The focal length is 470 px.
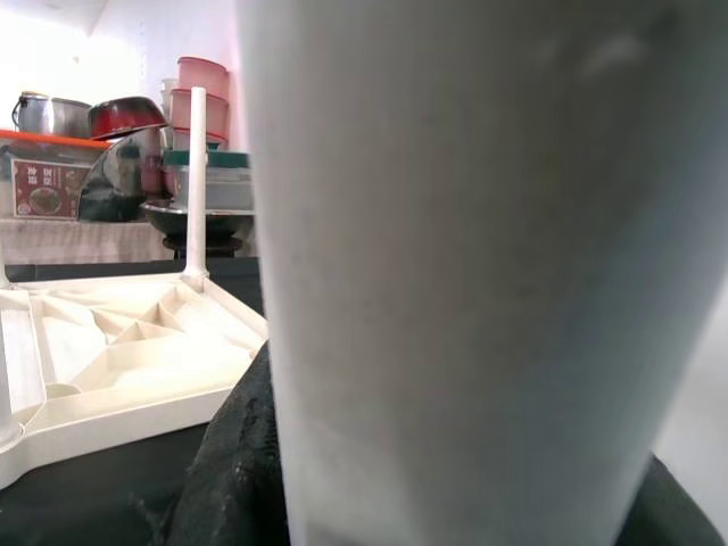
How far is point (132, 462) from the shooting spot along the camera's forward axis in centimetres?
40.7

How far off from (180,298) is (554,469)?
2.761ft

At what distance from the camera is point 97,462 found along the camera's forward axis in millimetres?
401

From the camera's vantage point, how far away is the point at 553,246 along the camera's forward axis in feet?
0.186

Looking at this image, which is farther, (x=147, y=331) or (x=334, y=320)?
(x=147, y=331)

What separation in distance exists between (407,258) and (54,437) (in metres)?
0.454

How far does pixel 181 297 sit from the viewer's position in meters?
0.824

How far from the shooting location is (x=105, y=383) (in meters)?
0.512

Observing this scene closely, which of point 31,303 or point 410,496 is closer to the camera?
point 410,496

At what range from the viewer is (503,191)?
0.055m

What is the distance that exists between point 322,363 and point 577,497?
3.8cm

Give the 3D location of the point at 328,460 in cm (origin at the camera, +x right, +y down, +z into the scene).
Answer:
(-0.6, 2.7, 6.5)

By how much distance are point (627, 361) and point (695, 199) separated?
0.076 feet

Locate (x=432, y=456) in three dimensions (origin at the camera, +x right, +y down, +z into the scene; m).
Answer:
(0.008, 0.025, 0.063)

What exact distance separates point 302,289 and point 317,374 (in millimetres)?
12

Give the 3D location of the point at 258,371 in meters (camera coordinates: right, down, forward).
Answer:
(-0.019, 0.017, 0.078)

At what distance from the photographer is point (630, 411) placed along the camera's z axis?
63 millimetres

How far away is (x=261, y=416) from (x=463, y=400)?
0.030 metres

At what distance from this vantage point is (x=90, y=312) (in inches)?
27.21

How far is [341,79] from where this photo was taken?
54 millimetres

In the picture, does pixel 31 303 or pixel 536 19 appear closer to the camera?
pixel 536 19
